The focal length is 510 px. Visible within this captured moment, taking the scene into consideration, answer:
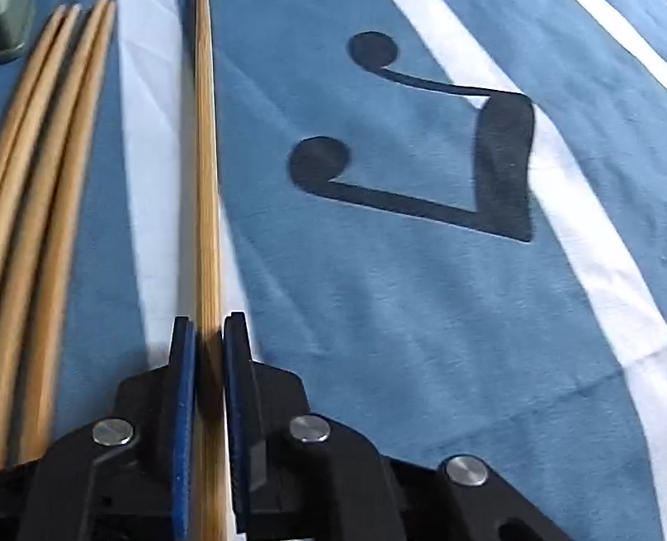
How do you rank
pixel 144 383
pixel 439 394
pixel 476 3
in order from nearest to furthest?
1. pixel 144 383
2. pixel 439 394
3. pixel 476 3

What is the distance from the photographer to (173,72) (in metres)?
0.179

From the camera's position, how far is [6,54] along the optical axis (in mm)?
174

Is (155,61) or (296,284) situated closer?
(296,284)

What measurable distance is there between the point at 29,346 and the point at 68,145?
72mm

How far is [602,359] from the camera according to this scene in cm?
13.9

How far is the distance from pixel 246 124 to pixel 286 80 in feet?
0.094

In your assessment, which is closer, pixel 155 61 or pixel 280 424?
pixel 280 424

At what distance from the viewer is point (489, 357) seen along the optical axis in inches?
5.37

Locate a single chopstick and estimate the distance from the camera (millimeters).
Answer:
[205,164], 155 millimeters

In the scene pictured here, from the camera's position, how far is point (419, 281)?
14.5 cm

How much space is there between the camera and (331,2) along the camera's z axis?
0.215 m

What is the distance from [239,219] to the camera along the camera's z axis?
14.9cm

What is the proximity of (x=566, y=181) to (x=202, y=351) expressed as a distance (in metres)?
0.137

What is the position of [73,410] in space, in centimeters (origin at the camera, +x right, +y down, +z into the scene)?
(-6.4, 3.8, 11.5)

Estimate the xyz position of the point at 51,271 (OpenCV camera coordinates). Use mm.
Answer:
(-79, 2, 129)

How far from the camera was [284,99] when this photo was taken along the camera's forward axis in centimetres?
17.7

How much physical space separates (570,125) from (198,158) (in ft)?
0.482
